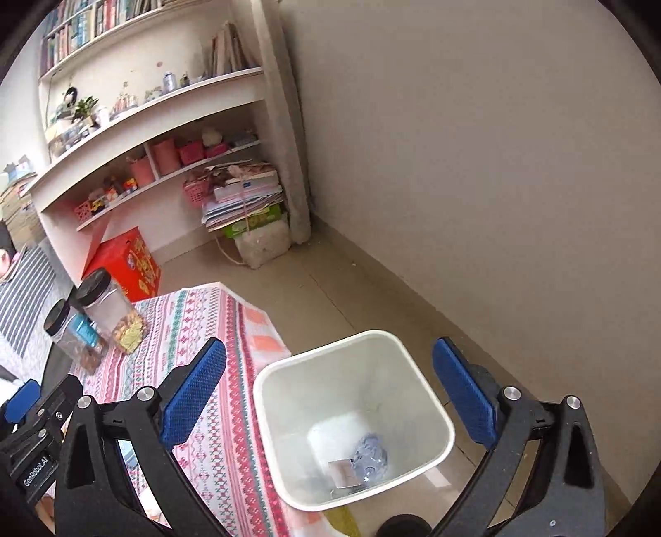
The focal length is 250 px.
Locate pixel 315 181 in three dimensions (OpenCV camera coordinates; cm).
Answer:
(-6.2, -35.5, 98.5)

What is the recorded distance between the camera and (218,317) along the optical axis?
1.516 ft

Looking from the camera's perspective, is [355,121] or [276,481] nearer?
[276,481]

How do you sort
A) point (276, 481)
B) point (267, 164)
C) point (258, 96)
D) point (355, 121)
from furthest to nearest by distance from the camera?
1. point (267, 164)
2. point (258, 96)
3. point (355, 121)
4. point (276, 481)

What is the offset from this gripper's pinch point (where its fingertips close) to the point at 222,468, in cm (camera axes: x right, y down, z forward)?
(-14.1, 22.0, 10.2)

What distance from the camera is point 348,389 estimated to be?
0.437 m

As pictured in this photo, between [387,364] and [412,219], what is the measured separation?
35.6 centimetres

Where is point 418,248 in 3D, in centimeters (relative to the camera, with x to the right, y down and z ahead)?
(21.7, -5.4, 60.2)

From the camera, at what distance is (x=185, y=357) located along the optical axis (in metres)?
0.375

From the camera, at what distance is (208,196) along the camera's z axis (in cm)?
93.1

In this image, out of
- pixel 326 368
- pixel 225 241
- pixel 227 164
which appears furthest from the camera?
pixel 225 241

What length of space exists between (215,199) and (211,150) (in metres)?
0.242

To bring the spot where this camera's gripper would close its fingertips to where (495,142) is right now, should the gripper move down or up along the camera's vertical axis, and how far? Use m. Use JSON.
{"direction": "up", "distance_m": 0.239}

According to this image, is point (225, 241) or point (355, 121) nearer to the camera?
point (355, 121)

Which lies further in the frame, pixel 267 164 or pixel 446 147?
pixel 267 164

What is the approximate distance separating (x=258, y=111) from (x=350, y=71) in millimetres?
493

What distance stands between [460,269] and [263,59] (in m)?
0.837

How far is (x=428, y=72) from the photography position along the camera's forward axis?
33.8 centimetres

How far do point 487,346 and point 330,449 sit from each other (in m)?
0.409

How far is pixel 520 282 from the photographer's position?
361 millimetres

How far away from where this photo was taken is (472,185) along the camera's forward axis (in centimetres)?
38.8

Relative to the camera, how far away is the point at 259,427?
0.281 metres

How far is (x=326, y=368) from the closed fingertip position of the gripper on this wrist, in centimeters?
28.4

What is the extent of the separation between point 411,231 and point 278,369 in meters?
0.445

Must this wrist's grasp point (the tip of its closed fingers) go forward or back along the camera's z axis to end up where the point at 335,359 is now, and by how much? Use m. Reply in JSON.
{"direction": "forward", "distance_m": 0.254}

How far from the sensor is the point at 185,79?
0.746m

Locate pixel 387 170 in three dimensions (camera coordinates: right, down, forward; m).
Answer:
(0.140, -0.247, 0.589)
